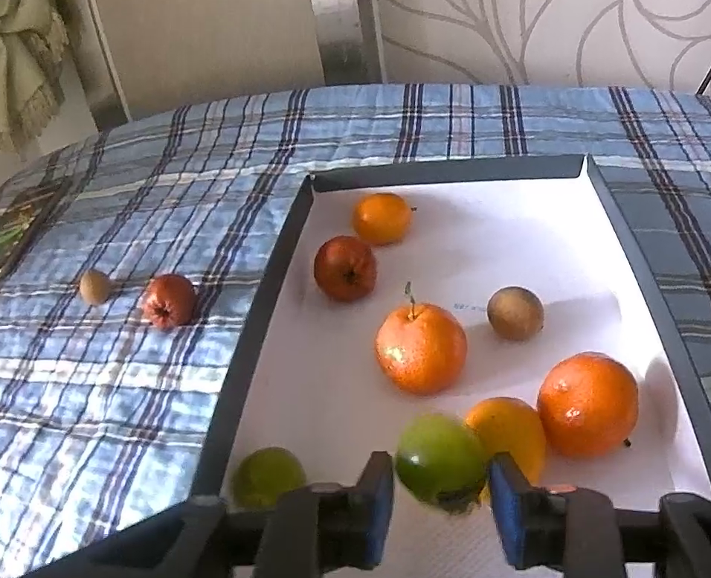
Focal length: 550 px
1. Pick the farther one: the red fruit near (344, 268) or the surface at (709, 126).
The surface at (709, 126)
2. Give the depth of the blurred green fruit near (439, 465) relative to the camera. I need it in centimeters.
~13.3 cm
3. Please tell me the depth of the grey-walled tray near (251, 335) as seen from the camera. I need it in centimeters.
~24.0 cm
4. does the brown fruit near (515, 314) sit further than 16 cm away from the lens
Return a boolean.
True
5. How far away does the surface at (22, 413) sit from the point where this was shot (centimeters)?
~29.0 cm
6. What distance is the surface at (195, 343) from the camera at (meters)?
~0.305 m
